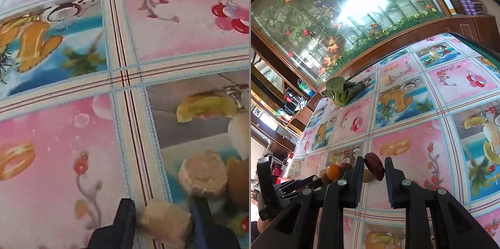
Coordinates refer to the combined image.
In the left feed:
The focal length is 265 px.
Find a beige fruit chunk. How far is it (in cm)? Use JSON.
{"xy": [166, 223], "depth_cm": 11.7}
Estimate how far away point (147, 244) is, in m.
0.119
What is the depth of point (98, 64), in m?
0.177
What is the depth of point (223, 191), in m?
0.121
